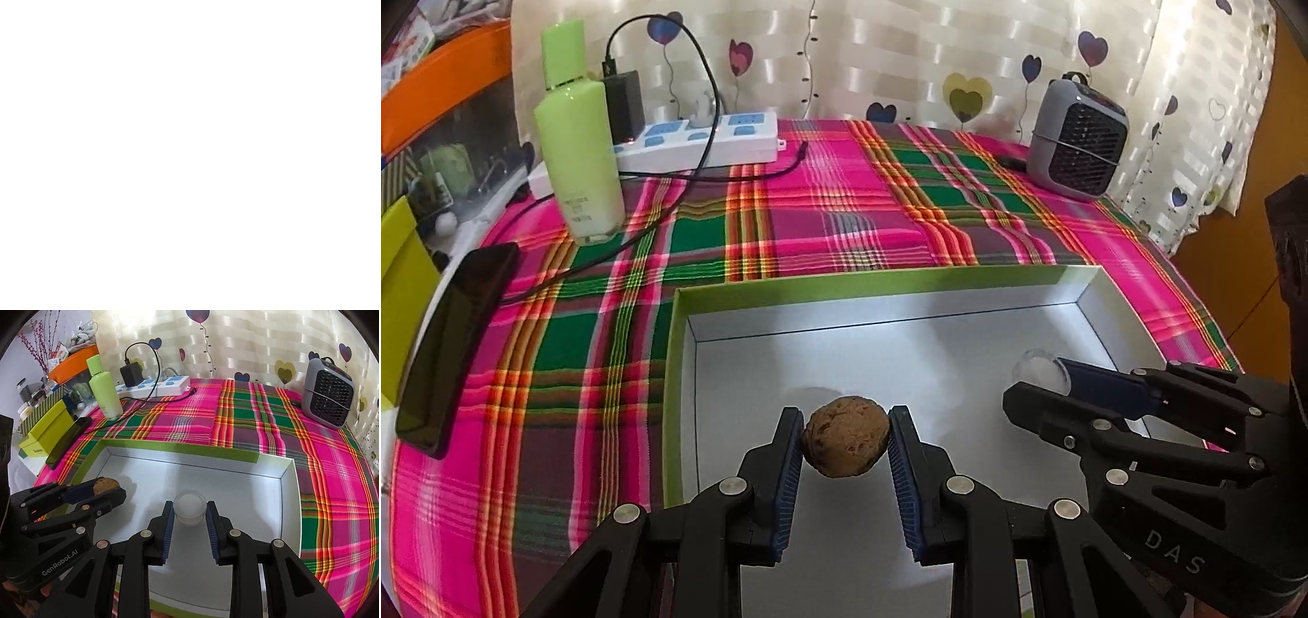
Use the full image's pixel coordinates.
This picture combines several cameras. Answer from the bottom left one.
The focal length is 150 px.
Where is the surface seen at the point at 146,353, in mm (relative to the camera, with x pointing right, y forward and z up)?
(-140, 361, 387)

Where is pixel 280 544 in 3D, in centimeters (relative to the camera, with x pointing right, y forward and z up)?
(5.2, 6.2, -4.2)

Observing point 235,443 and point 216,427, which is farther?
point 216,427

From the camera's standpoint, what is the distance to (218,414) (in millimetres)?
232

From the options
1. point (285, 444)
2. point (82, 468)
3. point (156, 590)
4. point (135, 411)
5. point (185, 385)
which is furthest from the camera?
point (185, 385)

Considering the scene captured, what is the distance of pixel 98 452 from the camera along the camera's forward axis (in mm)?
176

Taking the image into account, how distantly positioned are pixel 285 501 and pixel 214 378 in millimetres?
361

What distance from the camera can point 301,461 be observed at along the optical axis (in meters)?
0.153

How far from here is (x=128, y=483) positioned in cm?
16.8

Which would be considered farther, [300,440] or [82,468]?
[300,440]

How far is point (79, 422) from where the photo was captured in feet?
0.946

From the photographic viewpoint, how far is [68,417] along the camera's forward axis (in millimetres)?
316

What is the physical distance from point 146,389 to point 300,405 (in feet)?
1.195

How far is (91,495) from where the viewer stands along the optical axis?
13.2 centimetres

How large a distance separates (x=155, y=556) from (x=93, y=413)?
17.25 inches

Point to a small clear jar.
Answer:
[189, 508]

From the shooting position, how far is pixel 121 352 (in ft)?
1.153

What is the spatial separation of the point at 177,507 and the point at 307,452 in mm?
197
